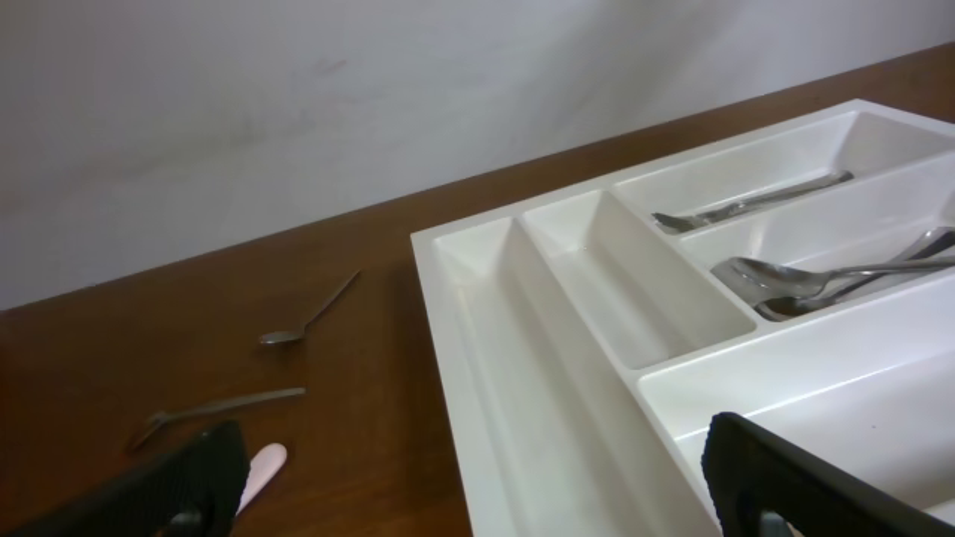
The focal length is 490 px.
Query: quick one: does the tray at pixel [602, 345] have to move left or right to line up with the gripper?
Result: left
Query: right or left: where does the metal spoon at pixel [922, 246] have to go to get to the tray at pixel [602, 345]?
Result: left
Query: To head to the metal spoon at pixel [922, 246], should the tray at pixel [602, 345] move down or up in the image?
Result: up
